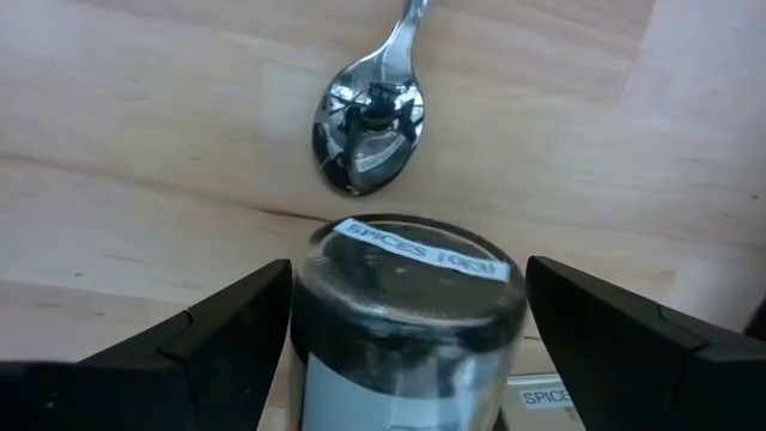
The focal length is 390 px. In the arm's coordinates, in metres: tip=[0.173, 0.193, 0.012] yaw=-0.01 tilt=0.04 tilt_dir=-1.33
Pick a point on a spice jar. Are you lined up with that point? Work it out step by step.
Spice jar: at (407, 323)
Where the gripper would land: (411, 241)
Offset right in the image ≈ -0.005 m
Offset up in the image ≈ 0.011 m (measured in the arm's xy plane; from this camera angle, the point appears below the landing spot)
Image right, in the arm's axes = (cos(yaw), sin(yaw)) = (cos(-0.01), sin(-0.01)) = (1.000, -0.010)
Image up, in the arm's axes = (-sin(yaw), cos(yaw)) = (0.010, 1.000)
Move = offset right × image right + offset up × image up = -0.005 × (1.000, -0.010) + 0.011 × (0.010, 1.000) = (-0.005, 0.011) m
Goal = tip + move = (0.173, 0.193) + (-0.005, 0.011) = (0.168, 0.204) m
Length of the move = √((-0.005)² + 0.011²) = 0.012 m
Lined up (within 0.02 m)? 0.012 < 0.02, so yes
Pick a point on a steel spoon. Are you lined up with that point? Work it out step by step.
Steel spoon: at (364, 126)
Where the gripper would land: (411, 241)
Offset right in the image ≈ -0.015 m
Offset up in the image ≈ 0.039 m
Image right, in the arm's axes = (cos(yaw), sin(yaw)) = (cos(-0.01), sin(-0.01)) = (1.000, -0.010)
Image up, in the arm's axes = (-sin(yaw), cos(yaw)) = (0.010, 1.000)
Move = offset right × image right + offset up × image up = -0.015 × (1.000, -0.010) + 0.039 × (0.010, 1.000) = (-0.015, 0.039) m
Goal = tip + move = (0.173, 0.193) + (-0.015, 0.039) = (0.158, 0.232) m
Length of the move = √((-0.015)² + 0.039²) = 0.042 m
Lined up (within 0.02 m)? 0.042 ≥ 0.02, so no
